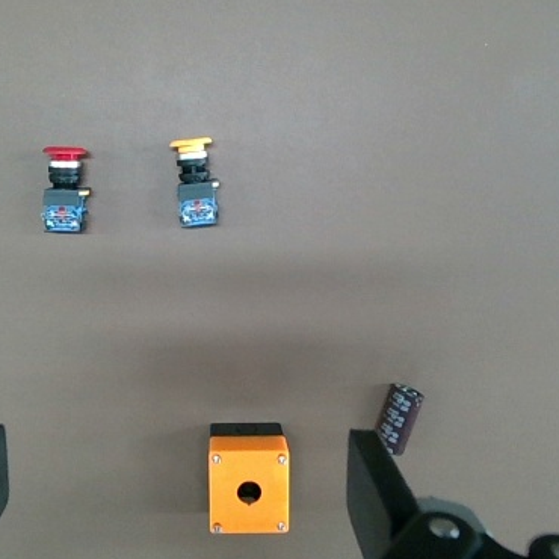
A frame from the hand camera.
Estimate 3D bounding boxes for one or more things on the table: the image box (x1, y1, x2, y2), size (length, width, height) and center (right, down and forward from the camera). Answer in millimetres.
1. yellow push button switch: [208, 423, 290, 533], [79, 68, 63], [-31, 181, 568] mm

